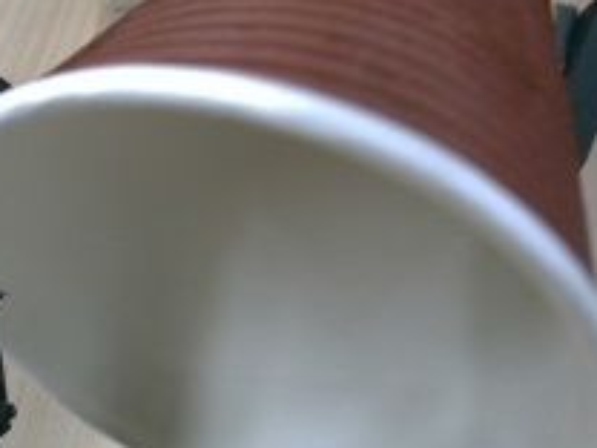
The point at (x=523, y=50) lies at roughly 7.3 centimeters from the camera.
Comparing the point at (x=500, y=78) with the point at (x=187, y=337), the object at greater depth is the point at (x=187, y=337).
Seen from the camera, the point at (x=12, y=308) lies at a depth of 9.6 centimeters.
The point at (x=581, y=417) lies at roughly 7.0 centimeters from the camera.
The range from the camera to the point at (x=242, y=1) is 6.5 centimeters.
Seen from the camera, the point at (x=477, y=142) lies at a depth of 5.4 centimeters.
